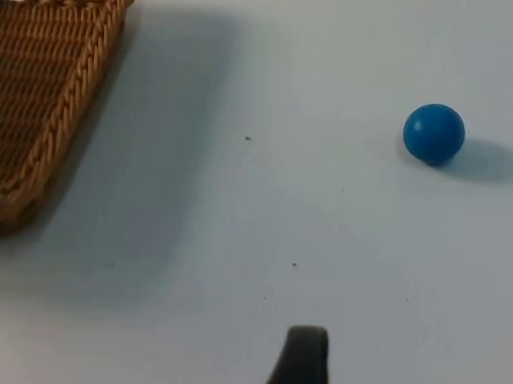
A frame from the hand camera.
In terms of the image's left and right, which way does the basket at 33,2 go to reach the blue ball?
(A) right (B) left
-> (A)
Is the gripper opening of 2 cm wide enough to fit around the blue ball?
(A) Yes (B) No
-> (B)
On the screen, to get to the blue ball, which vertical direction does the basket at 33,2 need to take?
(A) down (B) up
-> (A)
